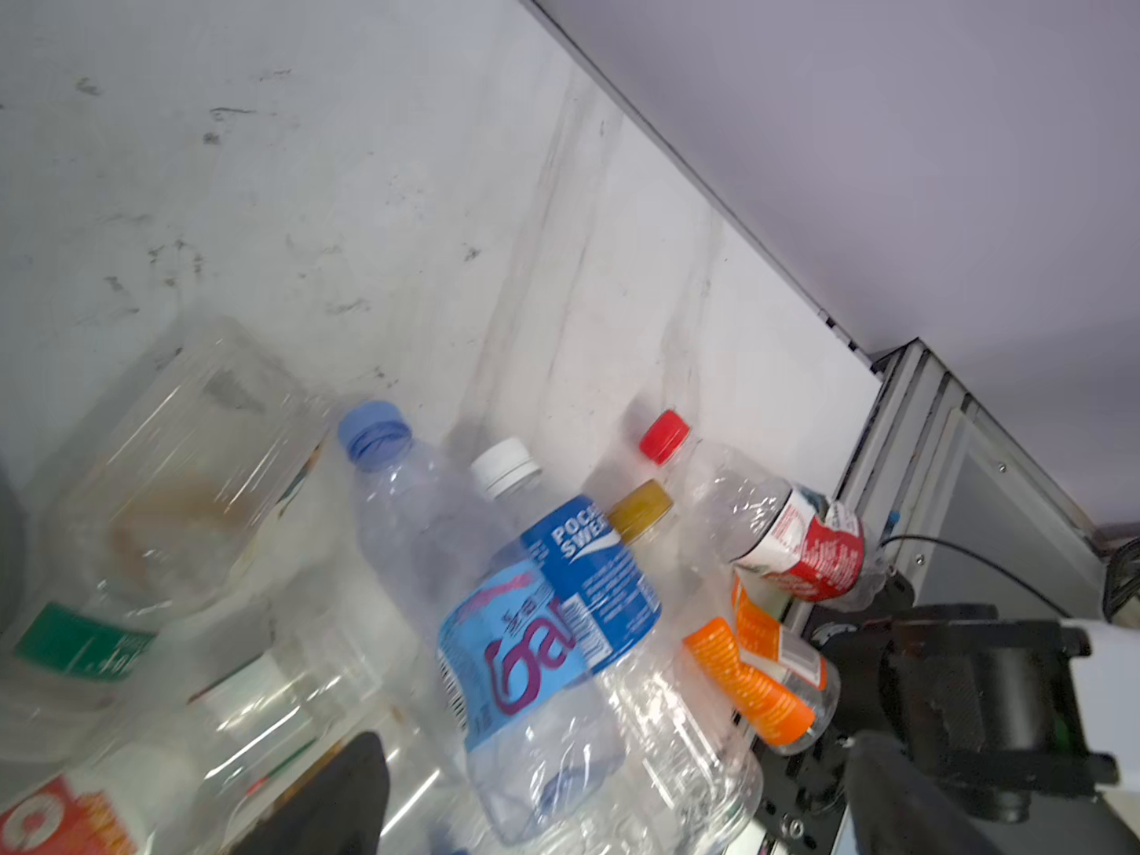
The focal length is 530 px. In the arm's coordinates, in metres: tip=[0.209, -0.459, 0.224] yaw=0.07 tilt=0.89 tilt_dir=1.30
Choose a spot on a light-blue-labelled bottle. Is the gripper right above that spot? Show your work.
Light-blue-labelled bottle: pixel (527, 677)
Spot straight below the gripper: (494, 720)
Gap right in the image ≈ 0.009 m
Gap up in the image ≈ 0.014 m
Image right, in the arm's axes = (cos(yaw), sin(yaw)) = (cos(0.07), sin(0.07)) = (0.998, 0.070)
Image up, in the arm's axes = (-sin(yaw), cos(yaw)) = (-0.070, 0.998)
Move = gap right · image right + gap up · image up = 0.009 · (0.998, 0.070) + 0.014 · (-0.070, 0.998) = (0.008, 0.015) m
New position = tip + move = (0.209, -0.459) + (0.008, 0.015) = (0.217, -0.444) m
Distance to move = √(0.008² + 0.015²) = 0.017 m
Lined up (within 0.02 m)? 0.017 < 0.02, so yes
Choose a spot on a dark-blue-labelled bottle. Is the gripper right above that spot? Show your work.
Dark-blue-labelled bottle: pixel (592, 562)
Spot straight below the gripper: (494, 720)
Gap right in the image ≈ 0.044 m
Gap up in the image ≈ 0.062 m
Image right, in the arm's axes = (cos(yaw), sin(yaw)) = (cos(0.07), sin(0.07)) = (0.998, 0.070)
Image up, in the arm's axes = (-sin(yaw), cos(yaw)) = (-0.070, 0.998)
Move = gap right · image right + gap up · image up = 0.044 · (0.998, 0.070) + 0.062 · (-0.070, 0.998) = (0.040, 0.065) m
New position = tip + move = (0.209, -0.459) + (0.040, 0.065) = (0.249, -0.394) m
Distance to move = √(0.040² + 0.065²) = 0.076 m
Lined up (within 0.02 m)? 0.076 ≥ 0.02, so no
